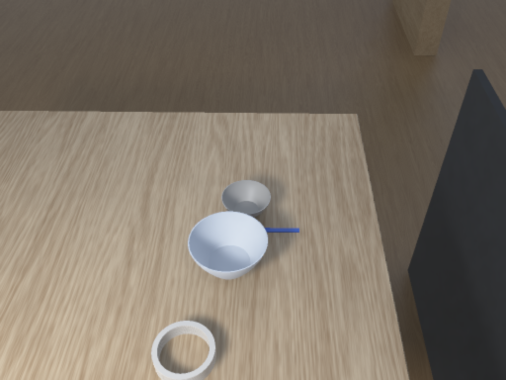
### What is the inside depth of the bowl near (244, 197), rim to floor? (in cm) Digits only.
3.4

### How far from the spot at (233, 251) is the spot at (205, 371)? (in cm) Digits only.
23.0

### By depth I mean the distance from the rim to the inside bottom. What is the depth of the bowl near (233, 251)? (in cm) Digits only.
5.6

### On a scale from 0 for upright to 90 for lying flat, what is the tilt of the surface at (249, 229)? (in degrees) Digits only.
26

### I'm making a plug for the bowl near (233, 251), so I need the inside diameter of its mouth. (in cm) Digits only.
12.8

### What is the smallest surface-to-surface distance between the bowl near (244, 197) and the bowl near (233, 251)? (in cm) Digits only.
2.2

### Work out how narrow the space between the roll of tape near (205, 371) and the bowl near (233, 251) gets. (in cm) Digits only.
7.9

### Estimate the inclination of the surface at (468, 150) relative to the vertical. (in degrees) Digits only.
0

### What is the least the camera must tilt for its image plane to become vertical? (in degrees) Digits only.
44

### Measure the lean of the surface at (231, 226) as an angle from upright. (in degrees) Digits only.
27

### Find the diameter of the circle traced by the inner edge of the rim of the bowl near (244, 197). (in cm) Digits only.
8.9

